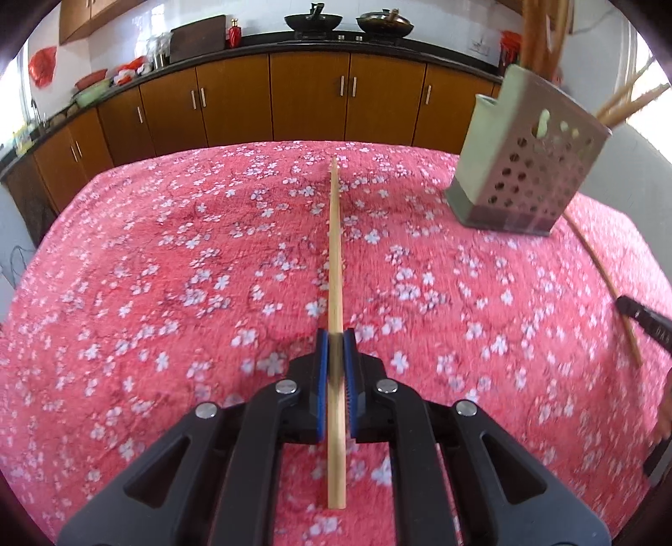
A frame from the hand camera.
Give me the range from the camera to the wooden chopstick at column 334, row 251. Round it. 15cm.
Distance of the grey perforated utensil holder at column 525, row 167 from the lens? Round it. 15cm.
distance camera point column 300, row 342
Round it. 13cm.
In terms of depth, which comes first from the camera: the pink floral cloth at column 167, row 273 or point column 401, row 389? Point column 401, row 389.
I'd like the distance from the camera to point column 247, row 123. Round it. 112cm.
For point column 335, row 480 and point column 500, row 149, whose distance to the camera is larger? Point column 500, row 149.
